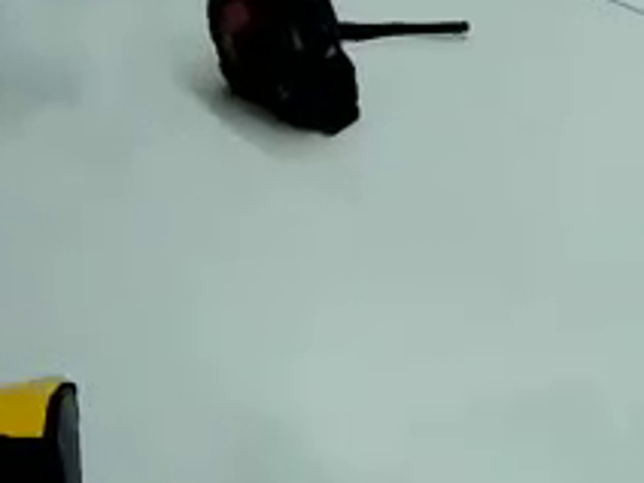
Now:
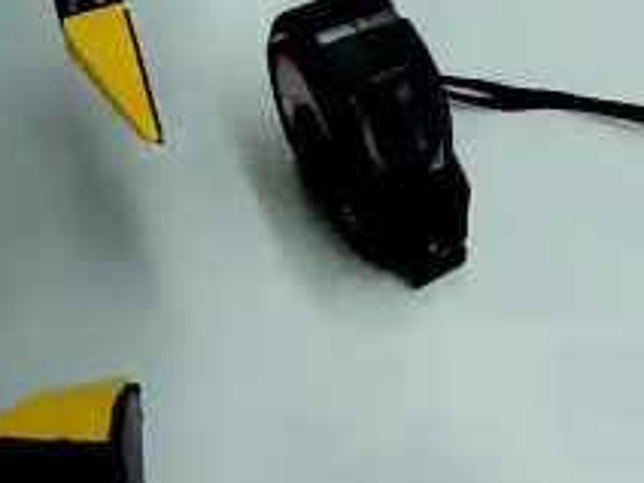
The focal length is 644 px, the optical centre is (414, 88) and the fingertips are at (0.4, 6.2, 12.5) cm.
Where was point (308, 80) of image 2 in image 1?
[249, 6]
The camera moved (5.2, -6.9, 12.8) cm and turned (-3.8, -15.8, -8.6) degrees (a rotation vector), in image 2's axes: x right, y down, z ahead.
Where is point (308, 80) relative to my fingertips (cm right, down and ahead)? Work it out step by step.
In image 1: (249, 6)
Lens distortion: small
Corrected for the turn = (249, 6) rotated by (3.8, 15.8, 8.6) degrees = (446, -45)
Parallax in x = 446 - 308 = 138 px
Pixels from centre = 446 - 414 = 32 px
Depth = (focal length * move right - pixels from centre * move ahead) / parallax = (644 * 5.2 - 32 * 12.8) / 138 = (3348.8 - 409.6) / 138 = 2939.2 / 138 = 21.3 cm
Right of the camera = (x - centre x) * depth / focal length = (308 - 414) * 21.3 / 644 = -3.5 cm
Down from the camera = (y - centre y) * depth / focal length = (80 - 88) * 21.3 / 644 = -0.3 cm
Offset = (right, down, depth) - fingertips = (-3.5, -0.3, 21.3) - (0.4, 6.2, 12.5) = (-3.9, -6.5, 8.8) cm
Between the fingers? no
